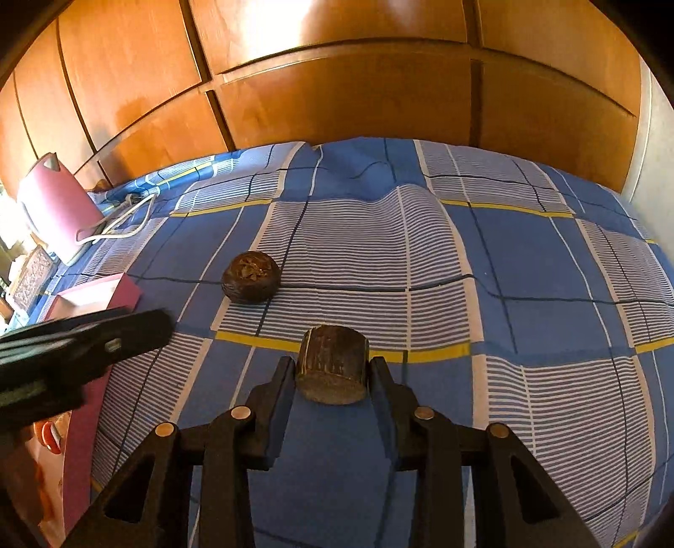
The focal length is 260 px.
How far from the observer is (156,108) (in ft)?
0.948

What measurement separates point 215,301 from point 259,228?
0.086 m

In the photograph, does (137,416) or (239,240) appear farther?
(239,240)

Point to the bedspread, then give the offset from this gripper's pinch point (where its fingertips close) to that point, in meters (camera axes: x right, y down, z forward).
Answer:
(526, 261), offset (0.151, -0.062, 0.030)

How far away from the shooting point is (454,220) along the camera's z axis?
0.197m

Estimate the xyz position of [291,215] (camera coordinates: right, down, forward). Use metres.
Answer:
(-0.037, -0.074, 0.234)

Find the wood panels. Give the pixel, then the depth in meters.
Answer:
(346, 97), 0.280 meters

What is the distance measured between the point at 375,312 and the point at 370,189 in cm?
14.0

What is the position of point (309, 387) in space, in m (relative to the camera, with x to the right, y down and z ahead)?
(-0.010, 0.042, 0.113)

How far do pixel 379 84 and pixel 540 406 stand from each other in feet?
1.242

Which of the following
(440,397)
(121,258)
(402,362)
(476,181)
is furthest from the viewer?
(121,258)

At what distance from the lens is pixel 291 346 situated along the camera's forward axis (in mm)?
153

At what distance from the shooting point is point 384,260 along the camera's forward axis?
0.181 metres

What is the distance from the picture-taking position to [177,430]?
65mm

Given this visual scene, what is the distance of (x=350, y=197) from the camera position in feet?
0.778

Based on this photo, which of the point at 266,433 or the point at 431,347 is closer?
the point at 266,433

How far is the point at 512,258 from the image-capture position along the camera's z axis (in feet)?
0.535

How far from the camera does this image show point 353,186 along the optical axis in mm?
246

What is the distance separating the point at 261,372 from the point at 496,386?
0.128 metres

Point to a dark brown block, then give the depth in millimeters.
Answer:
[332,364], 103 millimeters
